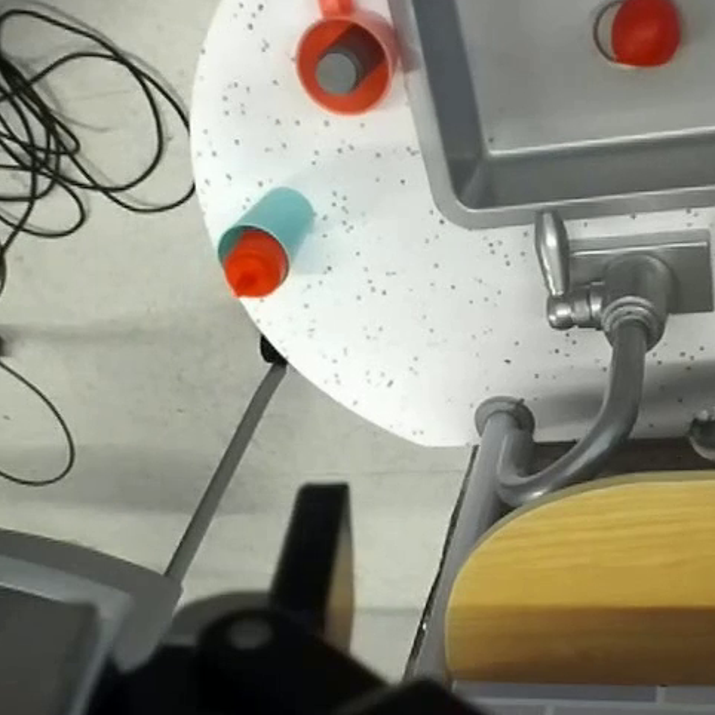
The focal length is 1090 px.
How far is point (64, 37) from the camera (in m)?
1.313
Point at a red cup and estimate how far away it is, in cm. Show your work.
Position in the image: (346, 45)
Edges: (329, 109), (361, 11)
Size in the image = sqrt((361 - 329)^2 + (109 - 11)^2) = 103 px
Physical size: about 5.7 cm
Depth = focal length * physical size / size in the image = 1090 * 5.7 / 103 = 60.3 cm
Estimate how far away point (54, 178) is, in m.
1.428
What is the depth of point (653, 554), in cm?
49.8
